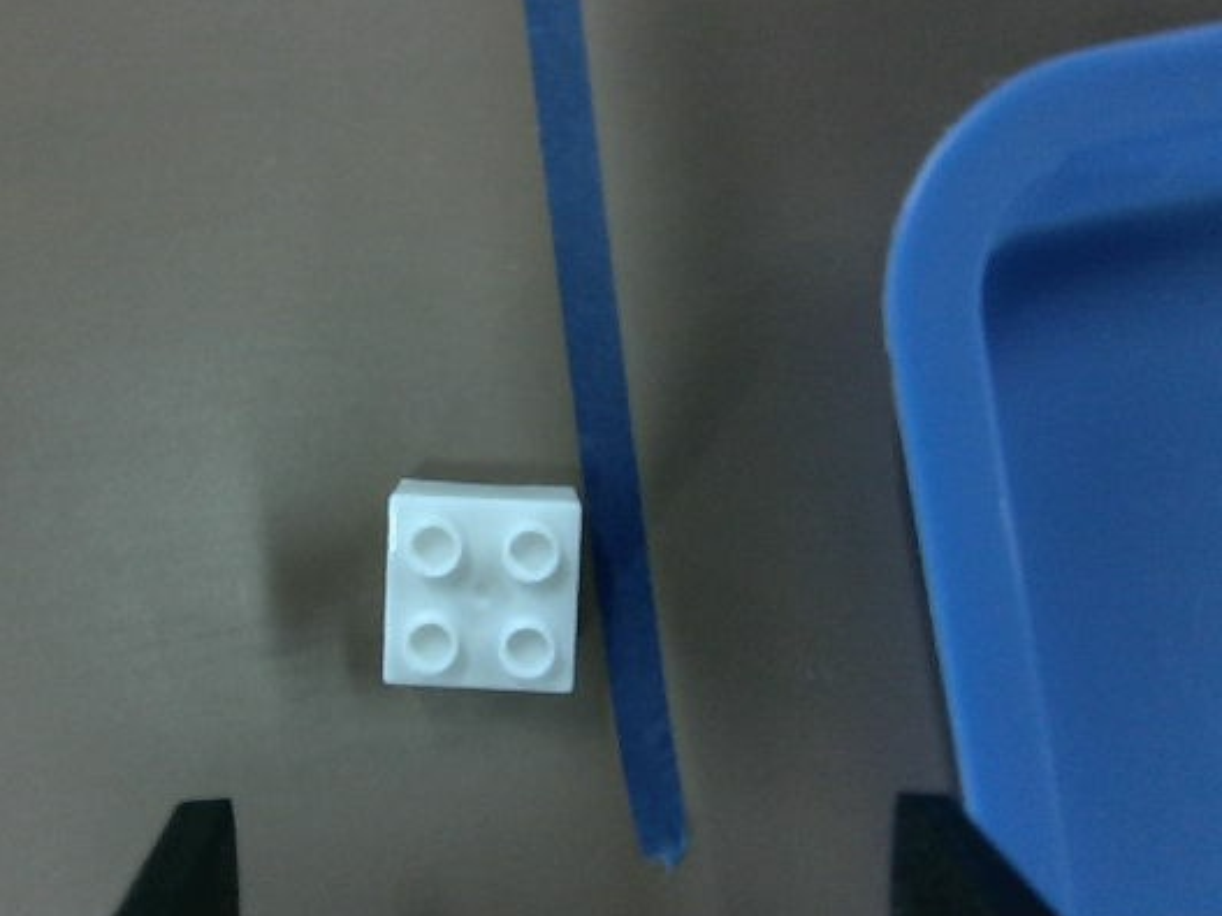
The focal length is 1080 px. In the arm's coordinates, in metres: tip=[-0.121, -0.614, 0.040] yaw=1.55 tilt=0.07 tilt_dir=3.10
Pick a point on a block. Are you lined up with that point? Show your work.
Block: at (483, 557)
Going straight down, the gripper lands at: (554, 722)
Error right in the picture ≈ -0.013 m
Error up in the picture ≈ 0.035 m
Picture right, in the arm's axes = (cos(yaw), sin(yaw)) = (cos(1.55), sin(1.55)) = (0.021, 1.000)
Picture up, in the arm's axes = (-sin(yaw), cos(yaw)) = (-1.000, 0.021)
Move = error right × picture right + error up × picture up = -0.013 × (0.021, 1.000) + 0.035 × (-1.000, 0.021) = (-0.035, -0.012) m
Target = tip + move = (-0.121, -0.614) + (-0.035, -0.012) = (-0.156, -0.626) m
Length of the move = √((-0.035)² + (-0.012)²) = 0.037 m
Lined up (within 0.02 m)? 0.037 ≥ 0.02, so no
